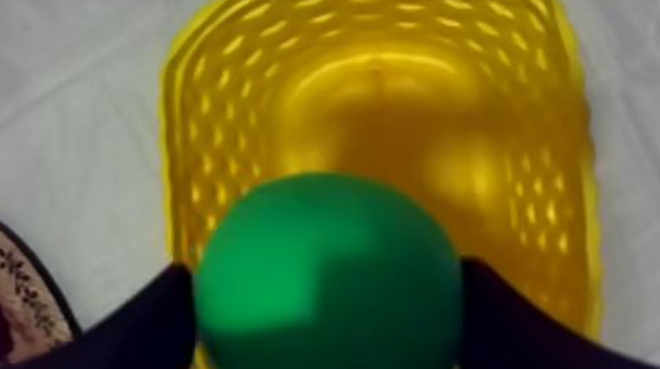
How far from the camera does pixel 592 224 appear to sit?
198 millimetres

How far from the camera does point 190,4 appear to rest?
1.116ft

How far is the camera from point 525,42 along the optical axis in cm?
24.6

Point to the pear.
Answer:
(330, 294)

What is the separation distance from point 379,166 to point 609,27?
17.0 centimetres

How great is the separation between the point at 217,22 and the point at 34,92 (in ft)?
0.699

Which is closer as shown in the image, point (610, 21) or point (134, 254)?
point (610, 21)

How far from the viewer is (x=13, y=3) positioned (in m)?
0.368

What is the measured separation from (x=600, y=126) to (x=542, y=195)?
81 mm

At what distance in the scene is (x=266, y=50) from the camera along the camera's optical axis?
28.0cm

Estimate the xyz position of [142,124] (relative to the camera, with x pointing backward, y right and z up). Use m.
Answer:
(-0.341, -0.124, 0.039)

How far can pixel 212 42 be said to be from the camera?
9.56 inches

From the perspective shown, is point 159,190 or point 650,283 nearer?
point 650,283

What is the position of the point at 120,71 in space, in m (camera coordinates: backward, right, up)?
(-0.346, -0.144, 0.076)

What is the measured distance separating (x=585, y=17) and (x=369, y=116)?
0.150 m

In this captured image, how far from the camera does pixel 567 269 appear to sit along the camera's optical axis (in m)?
0.226

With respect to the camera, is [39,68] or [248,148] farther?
[39,68]

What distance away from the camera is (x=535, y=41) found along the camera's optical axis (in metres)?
0.236
